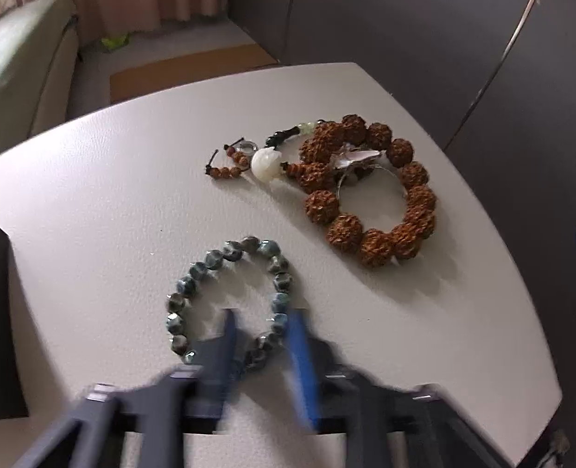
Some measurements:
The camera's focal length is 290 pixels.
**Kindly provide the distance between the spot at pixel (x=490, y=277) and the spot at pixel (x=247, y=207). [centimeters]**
It comes to 16.2 cm.

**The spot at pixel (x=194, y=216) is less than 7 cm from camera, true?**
No

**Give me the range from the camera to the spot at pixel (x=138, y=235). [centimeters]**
Roughly 13.4 cm.

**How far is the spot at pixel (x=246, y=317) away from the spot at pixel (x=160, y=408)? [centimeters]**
That's roughly 6.9 cm.

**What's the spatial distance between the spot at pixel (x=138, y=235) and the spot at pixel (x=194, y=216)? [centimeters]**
About 3.2 cm, straight-line.

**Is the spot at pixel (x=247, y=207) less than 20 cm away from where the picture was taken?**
Yes

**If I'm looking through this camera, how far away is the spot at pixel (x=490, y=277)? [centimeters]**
It's roughly 15.3 cm from the lens.

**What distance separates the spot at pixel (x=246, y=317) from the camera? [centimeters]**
12.5 cm.

